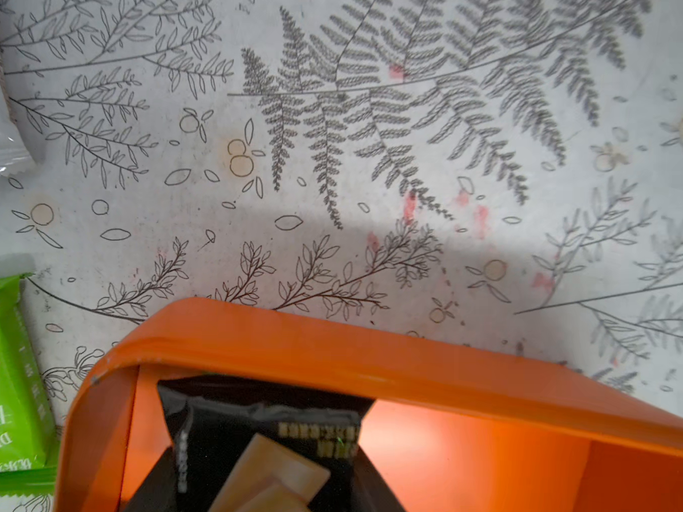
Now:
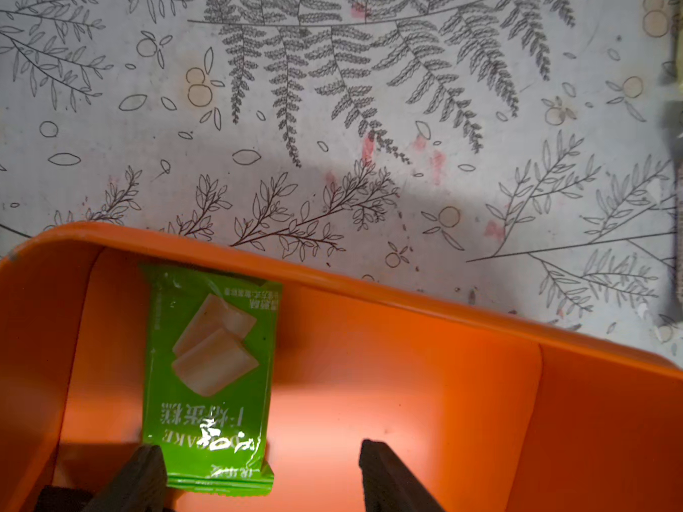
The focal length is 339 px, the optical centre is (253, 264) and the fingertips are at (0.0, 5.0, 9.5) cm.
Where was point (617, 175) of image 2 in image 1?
[674, 218]
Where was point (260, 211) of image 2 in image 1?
[303, 274]
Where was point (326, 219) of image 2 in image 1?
[369, 278]
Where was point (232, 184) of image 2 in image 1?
[275, 249]
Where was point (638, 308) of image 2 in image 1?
out of view
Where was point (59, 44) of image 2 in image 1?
[106, 126]
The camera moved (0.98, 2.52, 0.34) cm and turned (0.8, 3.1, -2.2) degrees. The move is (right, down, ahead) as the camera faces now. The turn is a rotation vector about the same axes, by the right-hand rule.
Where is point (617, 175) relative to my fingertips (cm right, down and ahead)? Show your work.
Match in image 1: (674, 218)
Lens distortion: small
With the camera's turn undone = (674, 218) rotated by (-0.8, -3.1, 2.2) degrees = (631, 240)
Disparity in y = 240 - 175 = 65 px
Pixels from centre = 240 - 264 = -24 px
Depth = (focal length * move down - pixels from centre * move ahead) / disparity = (339 * 2.52 - (-24) * 0.34) / 65 = (854.28 - (-8.16)) / 65 = 862.44 / 65 = 13.3 cm
Right of the camera ≈ 14.4 cm
Down from the camera ≈ -3.3 cm
From the fingertips = (right, down, depth) - fingertips = (14.4, -3.3, 13.3) - (0.0, 5.0, 9.5) = (14.4, -8.3, 3.8) cm
Between the fingers? no
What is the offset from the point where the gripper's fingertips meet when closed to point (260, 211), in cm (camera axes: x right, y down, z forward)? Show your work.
Match in image 1: (303, 274)
Lens distortion: small
With the camera's turn undone = (303, 274) rotated by (-0.8, -3.1, 2.2) degrees = (284, 280)
Disparity in y = 280 - 211 = 69 px
Pixels from centre = 280 - 264 = 16 px
Depth = (focal length * move down - pixels from centre * move ahead) / disparity = (339 * 2.52 - 16 * 0.34) / 69 = (854.28 - 5.44) / 69 = 848.84 / 69 = 12.3 cm
Right of the camera = (x - centre x) * depth / focal length = (260 - 253) * 12.3 / 339 = 0.3 cm
Down from the camera = (y - centre y) * depth / focal length = (211 - 264) * 12.3 / 339 = -1.9 cm
From the fingertips = (right, down, depth) - fingertips = (0.3, -1.9, 12.3) - (0.0, 5.0, 9.5) = (0.3, -6.9, 2.8) cm
Between the fingers? no
